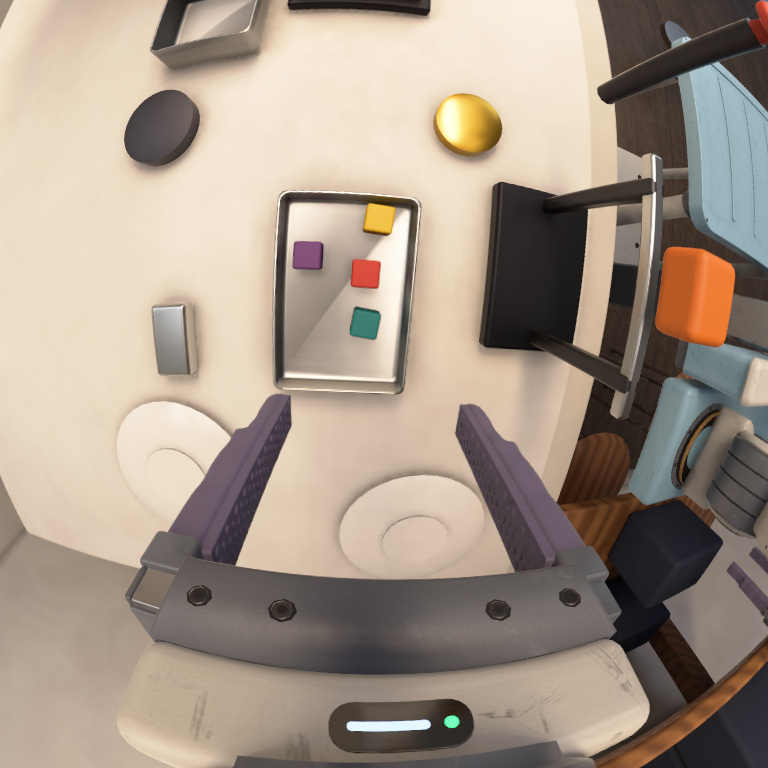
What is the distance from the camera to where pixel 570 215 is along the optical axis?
13.81 inches

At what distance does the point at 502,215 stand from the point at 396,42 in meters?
0.264

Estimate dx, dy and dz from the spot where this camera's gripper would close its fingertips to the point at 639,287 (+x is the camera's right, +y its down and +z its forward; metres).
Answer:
(0.200, -0.089, 0.044)

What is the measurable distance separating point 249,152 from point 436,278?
26.8 centimetres

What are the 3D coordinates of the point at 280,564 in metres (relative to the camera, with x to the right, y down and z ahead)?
(-0.177, 0.308, 0.525)

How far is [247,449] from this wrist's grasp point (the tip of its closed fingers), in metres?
0.070

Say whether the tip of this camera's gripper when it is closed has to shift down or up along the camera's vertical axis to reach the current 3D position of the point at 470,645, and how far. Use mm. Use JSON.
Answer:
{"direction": "down", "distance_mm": 26}

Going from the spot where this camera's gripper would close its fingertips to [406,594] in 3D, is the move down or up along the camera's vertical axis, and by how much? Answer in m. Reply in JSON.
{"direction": "down", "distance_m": 0.022}

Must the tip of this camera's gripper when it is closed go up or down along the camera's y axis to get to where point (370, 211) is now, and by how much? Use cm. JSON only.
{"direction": "up", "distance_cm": 19.2}

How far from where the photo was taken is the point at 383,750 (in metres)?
0.026

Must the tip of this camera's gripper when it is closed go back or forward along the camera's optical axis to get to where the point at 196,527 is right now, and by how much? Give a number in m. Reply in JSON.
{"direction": "back", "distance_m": 0.094}

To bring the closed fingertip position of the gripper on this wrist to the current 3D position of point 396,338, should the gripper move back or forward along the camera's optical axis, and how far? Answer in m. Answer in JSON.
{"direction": "forward", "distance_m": 0.241}

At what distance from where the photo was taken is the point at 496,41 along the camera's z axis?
11.12 inches

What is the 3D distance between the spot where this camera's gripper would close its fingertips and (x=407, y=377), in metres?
0.266

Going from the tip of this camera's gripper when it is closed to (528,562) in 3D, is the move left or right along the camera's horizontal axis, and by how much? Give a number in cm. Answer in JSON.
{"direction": "right", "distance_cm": 4.4}

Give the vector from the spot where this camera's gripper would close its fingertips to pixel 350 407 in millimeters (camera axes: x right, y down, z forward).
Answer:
(-38, 14, 270)

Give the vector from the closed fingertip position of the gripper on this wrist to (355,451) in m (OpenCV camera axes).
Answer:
(-0.034, 0.075, 0.292)

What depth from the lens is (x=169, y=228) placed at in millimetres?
338

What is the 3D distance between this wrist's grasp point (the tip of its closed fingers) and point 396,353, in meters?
0.253

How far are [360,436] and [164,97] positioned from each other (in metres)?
0.508
